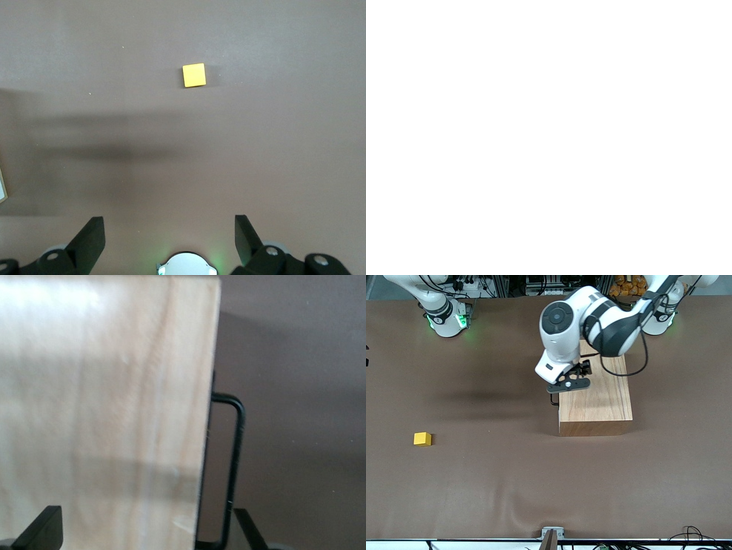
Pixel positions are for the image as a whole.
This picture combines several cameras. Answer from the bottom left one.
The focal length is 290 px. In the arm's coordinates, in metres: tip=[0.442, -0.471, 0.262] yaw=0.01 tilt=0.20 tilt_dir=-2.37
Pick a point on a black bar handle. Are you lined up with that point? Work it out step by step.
Black bar handle: at (233, 472)
Going straight down, the gripper lands at: (163, 478)
Offset right in the picture ≈ 0.059 m
Offset up in the picture ≈ -0.015 m, after correcting for the viewing angle (in raw pixels, the point is above the landing spot)
Picture right, in the arm's axes = (cos(yaw), sin(yaw)) = (cos(0.01), sin(0.01)) = (1.000, 0.010)
Picture up, in the arm's axes = (-sin(yaw), cos(yaw)) = (-0.010, 1.000)
Move = offset right × picture right + offset up × picture up = 0.059 × (1.000, 0.010) + (-0.015) × (-0.010, 1.000) = (0.059, -0.014) m
Goal = tip + move = (0.442, -0.471) + (0.059, -0.014) = (0.501, -0.485) m
Length of the move = √(0.059² + (-0.014)²) = 0.061 m
Lined up (within 0.02 m)? 0.061 ≥ 0.02, so no
